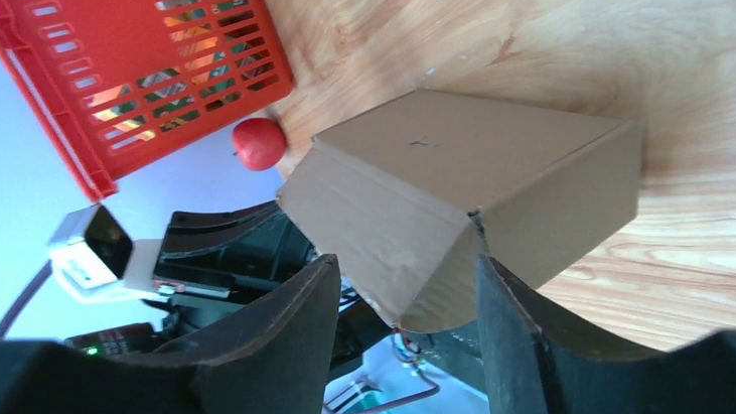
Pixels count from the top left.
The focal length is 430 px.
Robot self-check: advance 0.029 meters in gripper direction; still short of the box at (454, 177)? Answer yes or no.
Yes
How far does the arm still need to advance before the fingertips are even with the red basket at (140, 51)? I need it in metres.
0.298 meters
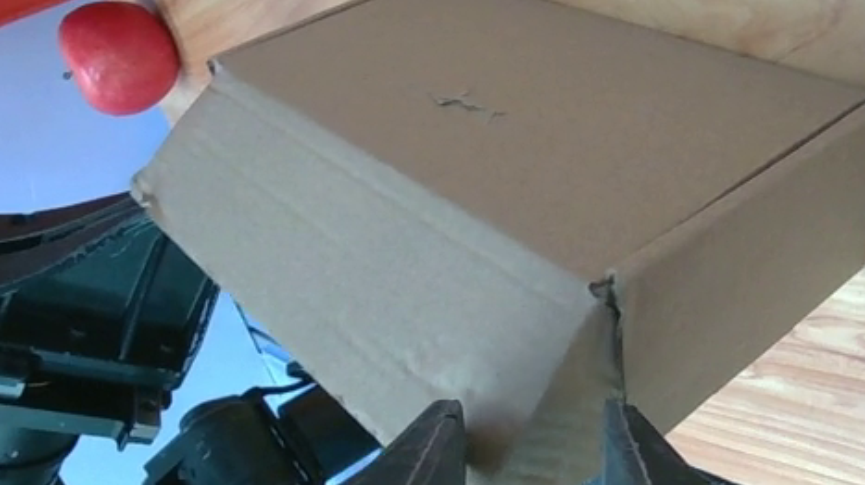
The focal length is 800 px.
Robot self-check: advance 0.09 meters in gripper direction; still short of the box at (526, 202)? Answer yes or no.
No
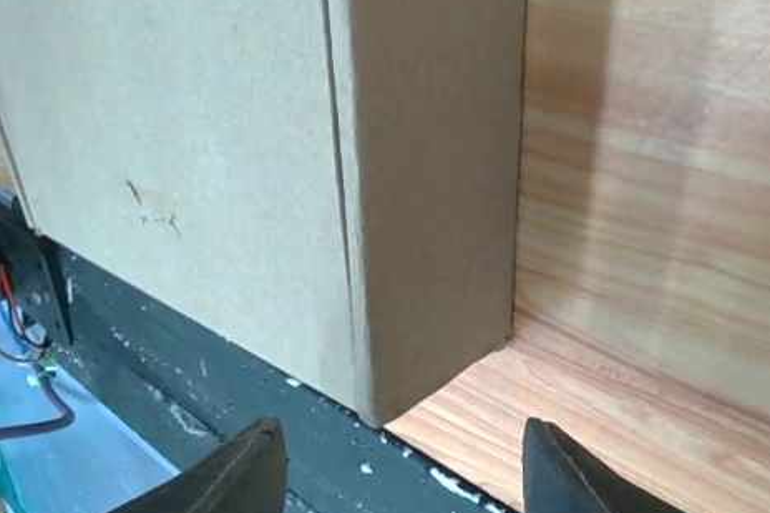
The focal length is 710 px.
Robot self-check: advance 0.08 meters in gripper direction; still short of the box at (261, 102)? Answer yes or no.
No
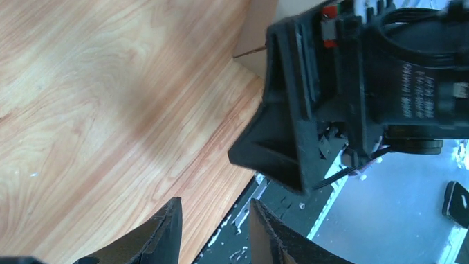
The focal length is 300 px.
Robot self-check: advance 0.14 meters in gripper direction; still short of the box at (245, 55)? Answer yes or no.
Yes
